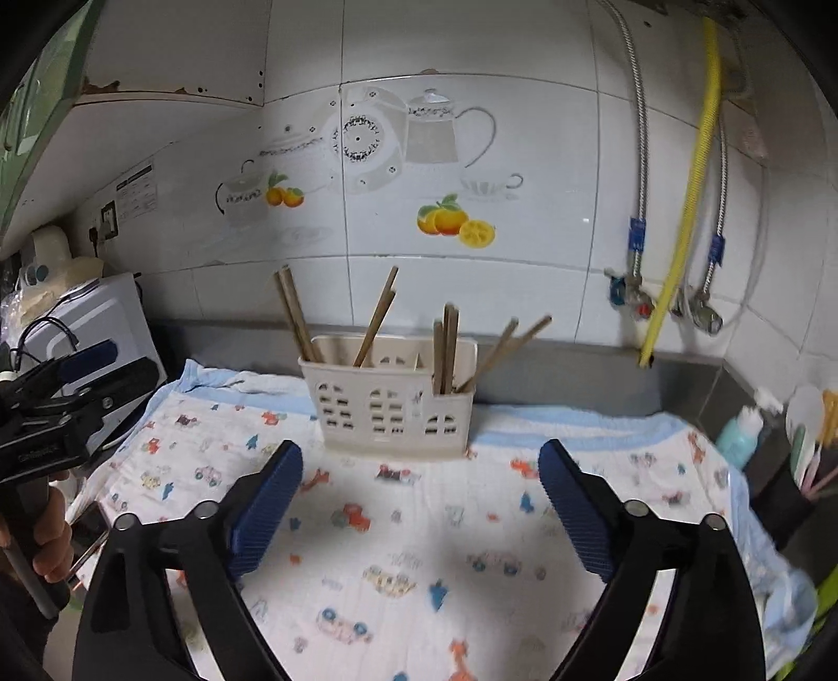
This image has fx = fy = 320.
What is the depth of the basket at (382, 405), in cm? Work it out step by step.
Physical size ~ 18.7 cm
Edge pixels: (310, 392), (471, 400)
Size in the image = sqrt((471 - 310)**2 + (400 - 392)**2) = 161 px
Distance from the camera = focal length * physical size / size in the image = 320 * 18.7 / 161 = 37.2 cm
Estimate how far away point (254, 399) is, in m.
0.498
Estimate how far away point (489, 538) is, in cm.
29.9
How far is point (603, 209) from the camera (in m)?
0.335
